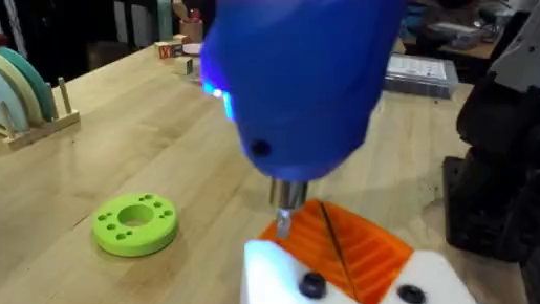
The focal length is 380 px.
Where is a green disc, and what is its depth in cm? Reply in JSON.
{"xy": [134, 225], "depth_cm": 42.1}
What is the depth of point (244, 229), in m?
0.426
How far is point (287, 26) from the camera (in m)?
0.080
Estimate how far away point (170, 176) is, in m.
0.507
